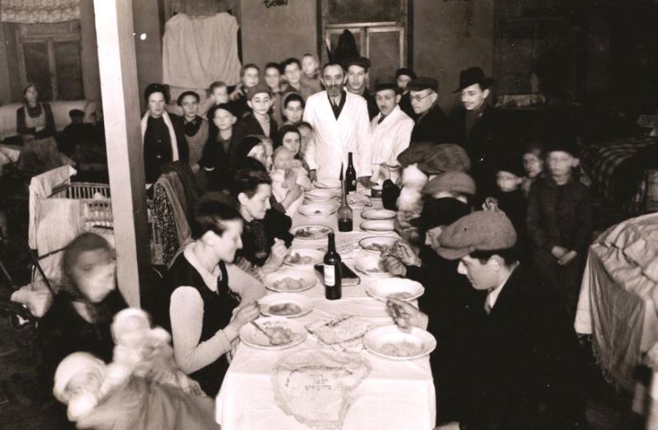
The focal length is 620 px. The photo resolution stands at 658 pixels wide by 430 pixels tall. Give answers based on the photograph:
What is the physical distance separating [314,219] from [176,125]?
2.33m

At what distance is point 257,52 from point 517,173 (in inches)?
249

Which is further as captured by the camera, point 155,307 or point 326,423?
point 155,307

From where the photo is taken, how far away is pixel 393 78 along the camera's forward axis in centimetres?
972

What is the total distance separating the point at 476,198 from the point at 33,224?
3.46m

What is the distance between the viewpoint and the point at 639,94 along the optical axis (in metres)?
8.55

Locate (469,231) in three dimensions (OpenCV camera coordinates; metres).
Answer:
(0.53, 0.06, 2.34)

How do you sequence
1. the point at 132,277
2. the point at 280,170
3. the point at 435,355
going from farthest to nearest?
the point at 280,170, the point at 132,277, the point at 435,355

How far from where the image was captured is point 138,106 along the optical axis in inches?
138

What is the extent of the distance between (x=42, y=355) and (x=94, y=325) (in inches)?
8.4

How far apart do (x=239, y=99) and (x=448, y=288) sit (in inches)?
178

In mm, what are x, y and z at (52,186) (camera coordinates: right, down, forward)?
(-2096, -218, 4680)

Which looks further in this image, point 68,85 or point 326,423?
point 68,85

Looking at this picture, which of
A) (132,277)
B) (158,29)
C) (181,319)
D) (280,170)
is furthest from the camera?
(158,29)

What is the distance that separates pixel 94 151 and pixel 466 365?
489cm

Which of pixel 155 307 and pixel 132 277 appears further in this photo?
pixel 132 277

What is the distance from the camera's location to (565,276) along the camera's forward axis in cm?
439

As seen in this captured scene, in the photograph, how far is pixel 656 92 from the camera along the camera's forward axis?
824 cm

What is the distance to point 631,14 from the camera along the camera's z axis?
8.81m

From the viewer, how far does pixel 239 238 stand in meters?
2.72

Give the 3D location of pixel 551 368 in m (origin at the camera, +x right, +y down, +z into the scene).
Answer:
(0.78, 0.54, 2.16)

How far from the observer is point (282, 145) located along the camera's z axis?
17.2 feet

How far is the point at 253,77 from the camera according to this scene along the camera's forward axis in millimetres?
6945
